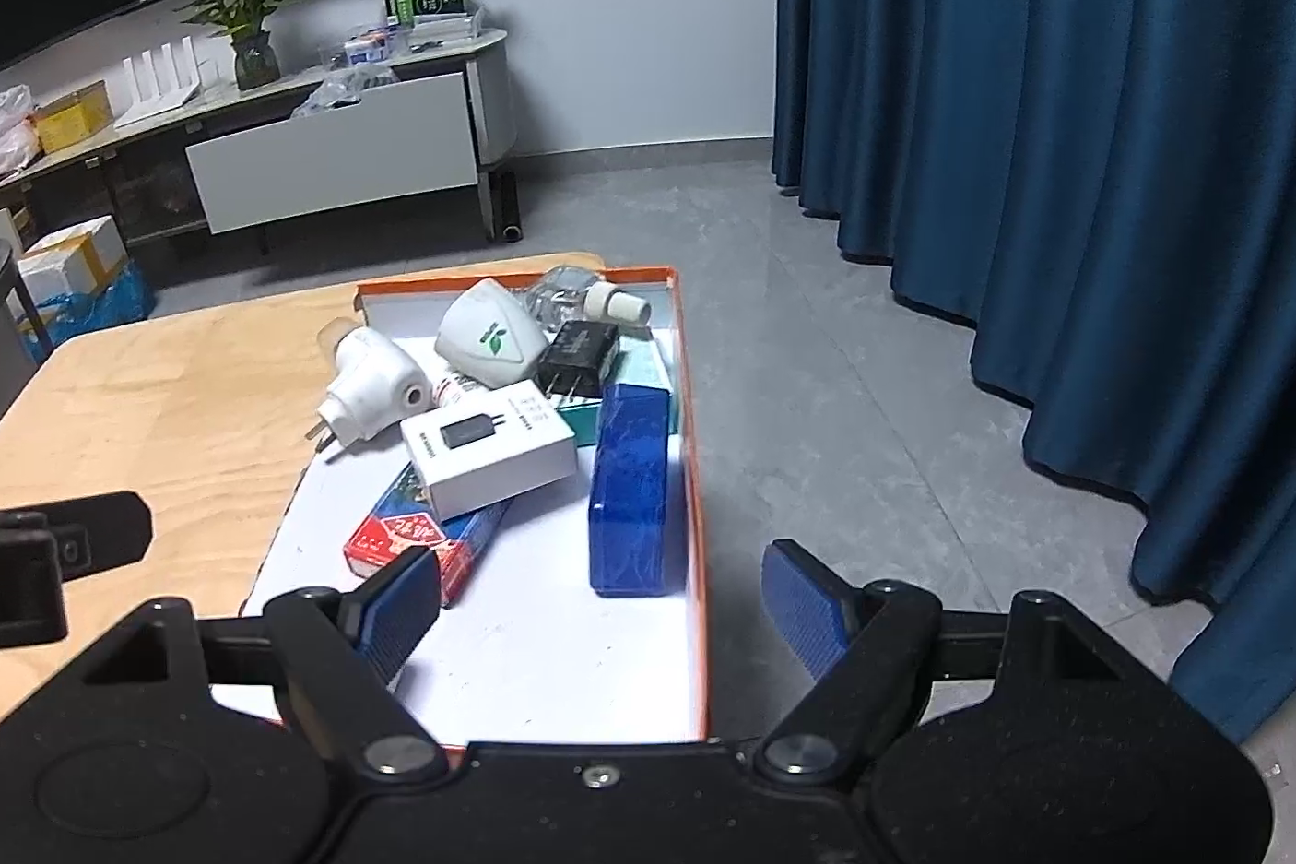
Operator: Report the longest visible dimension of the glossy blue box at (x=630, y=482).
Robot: 93 millimetres
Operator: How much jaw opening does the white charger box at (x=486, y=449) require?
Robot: 72 millimetres
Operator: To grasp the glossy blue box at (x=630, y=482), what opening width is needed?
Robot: 30 millimetres
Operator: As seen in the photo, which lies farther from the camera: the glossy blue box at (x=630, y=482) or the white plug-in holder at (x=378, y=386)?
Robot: The white plug-in holder
